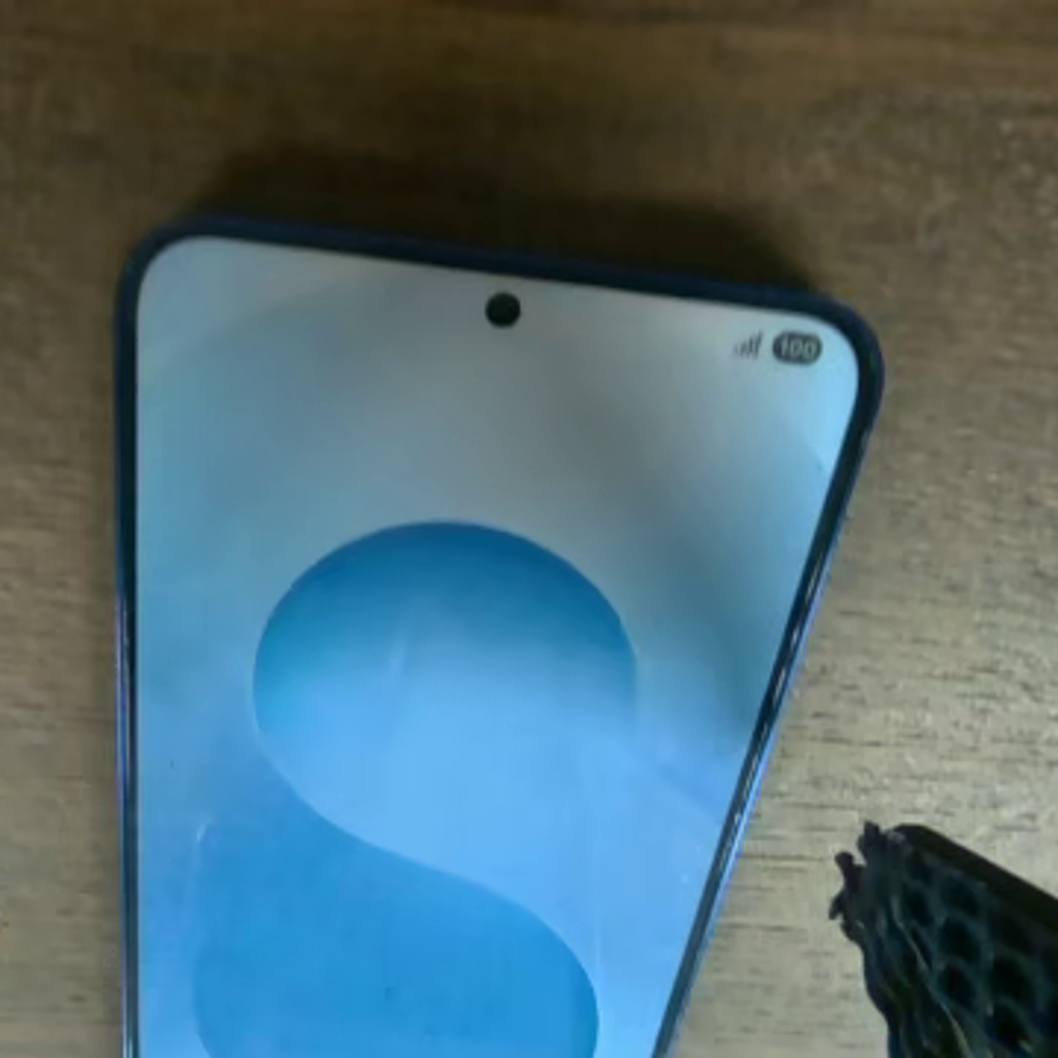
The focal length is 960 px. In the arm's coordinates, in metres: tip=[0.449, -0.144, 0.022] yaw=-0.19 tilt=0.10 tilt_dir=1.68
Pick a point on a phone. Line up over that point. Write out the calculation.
Phone: at (462, 677)
Going straight down, the gripper lands at: (430, 769)
Offset right in the image ≈ 0.004 m
Offset up in the image ≈ 0.013 m
Image right, in the arm's axes = (cos(yaw), sin(yaw)) = (cos(-0.19), sin(-0.19)) = (0.982, -0.189)
Image up, in the arm's axes = (-sin(yaw), cos(yaw)) = (0.189, 0.982)
Move = offset right × image right + offset up × image up = 0.004 × (0.982, -0.189) + 0.013 × (0.189, 0.982) = (0.006, 0.012) m
Goal = tip + move = (0.449, -0.144) + (0.006, 0.012) = (0.455, -0.132) m
Length of the move = √(0.006² + 0.012²) = 0.013 m
Lined up already (within 0.02 m)? 0.013 < 0.02, so yes
